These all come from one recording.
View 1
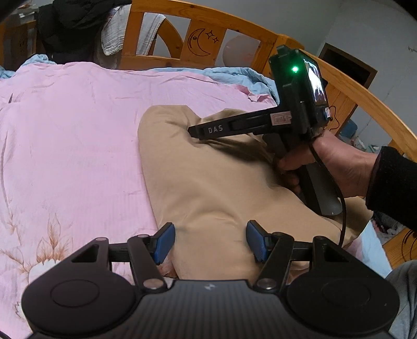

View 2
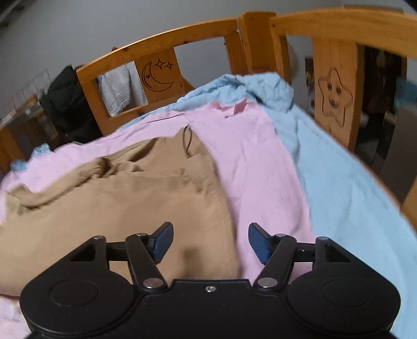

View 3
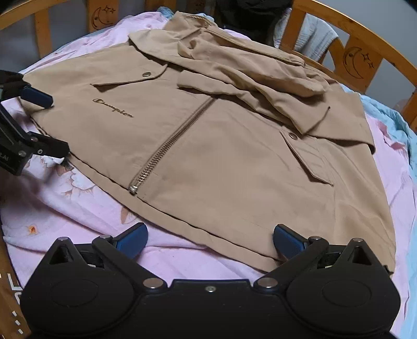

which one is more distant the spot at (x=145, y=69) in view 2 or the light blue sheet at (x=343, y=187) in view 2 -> Of the spot at (x=145, y=69) in view 2 and the light blue sheet at (x=343, y=187) in view 2, the more remote from the camera is the spot at (x=145, y=69) in view 2.
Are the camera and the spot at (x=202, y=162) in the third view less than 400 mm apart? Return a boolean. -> true
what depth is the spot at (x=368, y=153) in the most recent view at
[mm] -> Looking through the camera, the spot at (x=368, y=153) in the most recent view is about 215 mm away.
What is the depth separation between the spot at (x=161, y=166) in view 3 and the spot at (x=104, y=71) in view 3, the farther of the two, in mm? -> Taking the spot at (x=161, y=166) in view 3 as the reference, the spot at (x=104, y=71) in view 3 is farther away by 73 mm.
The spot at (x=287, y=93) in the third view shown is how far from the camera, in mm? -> The estimated depth of the spot at (x=287, y=93) in the third view shown from the camera is 273 mm.
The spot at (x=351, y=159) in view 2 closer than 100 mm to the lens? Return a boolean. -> false
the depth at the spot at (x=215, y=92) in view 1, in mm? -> The camera depth at the spot at (x=215, y=92) in view 1 is 498 mm.
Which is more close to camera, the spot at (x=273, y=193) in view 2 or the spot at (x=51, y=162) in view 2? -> Between the spot at (x=273, y=193) in view 2 and the spot at (x=51, y=162) in view 2, the one that comes first in depth is the spot at (x=273, y=193) in view 2.
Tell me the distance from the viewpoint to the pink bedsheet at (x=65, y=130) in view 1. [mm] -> The distance from the camera to the pink bedsheet at (x=65, y=130) in view 1 comes out to 247 mm.
